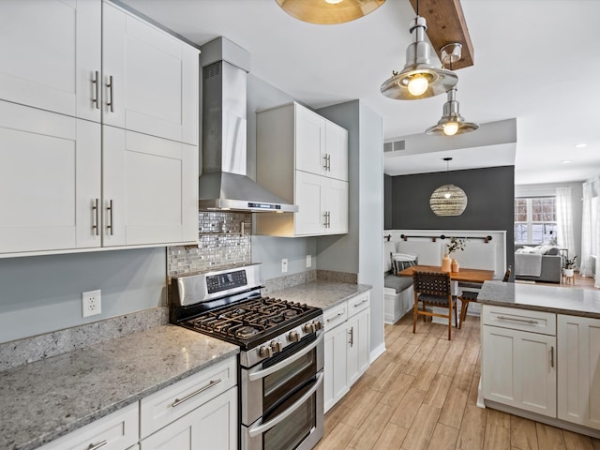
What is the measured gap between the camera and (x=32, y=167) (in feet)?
3.90

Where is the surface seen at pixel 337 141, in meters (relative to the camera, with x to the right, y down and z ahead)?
(0.36, -0.80, 3.09)

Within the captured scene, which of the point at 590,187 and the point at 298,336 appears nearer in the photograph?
the point at 298,336

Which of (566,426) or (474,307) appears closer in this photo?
(566,426)

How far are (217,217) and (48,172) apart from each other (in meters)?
1.20

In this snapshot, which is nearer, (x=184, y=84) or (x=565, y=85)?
(x=184, y=84)

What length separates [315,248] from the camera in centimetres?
344

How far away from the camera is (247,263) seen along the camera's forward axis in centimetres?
257

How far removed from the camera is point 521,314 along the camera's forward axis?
2.40 meters

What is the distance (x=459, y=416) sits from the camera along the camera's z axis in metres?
2.53

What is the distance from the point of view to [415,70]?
57.9 inches

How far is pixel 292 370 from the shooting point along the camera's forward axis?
6.46ft

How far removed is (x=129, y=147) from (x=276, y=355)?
4.29 ft

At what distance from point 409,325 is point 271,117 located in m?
3.64

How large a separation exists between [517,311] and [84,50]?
9.99ft

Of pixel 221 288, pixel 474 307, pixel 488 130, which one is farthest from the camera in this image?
pixel 474 307

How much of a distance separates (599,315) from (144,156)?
293 cm

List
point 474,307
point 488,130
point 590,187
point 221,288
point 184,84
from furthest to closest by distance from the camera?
point 590,187 > point 474,307 > point 488,130 > point 221,288 > point 184,84

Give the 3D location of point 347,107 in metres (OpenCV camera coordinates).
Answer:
(0.48, -1.19, 3.30)

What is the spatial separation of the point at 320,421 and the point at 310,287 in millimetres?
1115

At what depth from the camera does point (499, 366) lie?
250 centimetres

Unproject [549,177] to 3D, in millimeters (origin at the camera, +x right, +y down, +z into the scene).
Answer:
(6591, -1249, 8578)

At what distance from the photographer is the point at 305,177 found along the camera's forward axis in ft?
8.64
